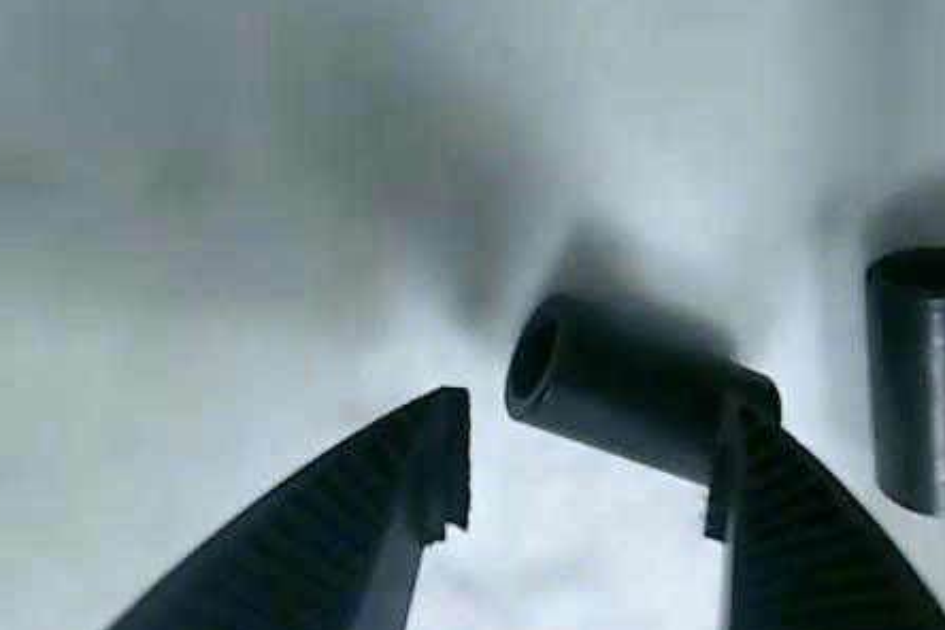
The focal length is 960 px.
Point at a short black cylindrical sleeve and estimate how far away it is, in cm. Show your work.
Location: (635, 388)
Edge pixels: (621, 454), (663, 338)
Span in the image = √((663 − 621)² + (454 − 338)²) = 123 px
True span ≈ 1.9 cm
Depth = focal length × true span / span in the image = 960 × 1.9 / 123 = 14.8 cm
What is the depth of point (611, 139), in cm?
13.7
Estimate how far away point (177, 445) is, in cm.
14.8
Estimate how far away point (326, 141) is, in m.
0.132
